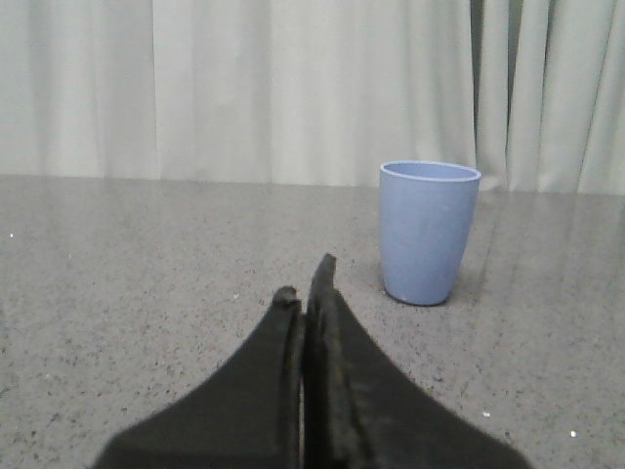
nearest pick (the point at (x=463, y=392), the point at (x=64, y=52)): point at (x=463, y=392)
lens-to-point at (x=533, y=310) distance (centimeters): 39.0
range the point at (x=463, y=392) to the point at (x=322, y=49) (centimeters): 58.4
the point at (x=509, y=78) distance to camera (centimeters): 76.9
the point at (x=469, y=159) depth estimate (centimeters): 78.6
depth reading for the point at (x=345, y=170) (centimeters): 79.7
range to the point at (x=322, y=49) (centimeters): 74.0
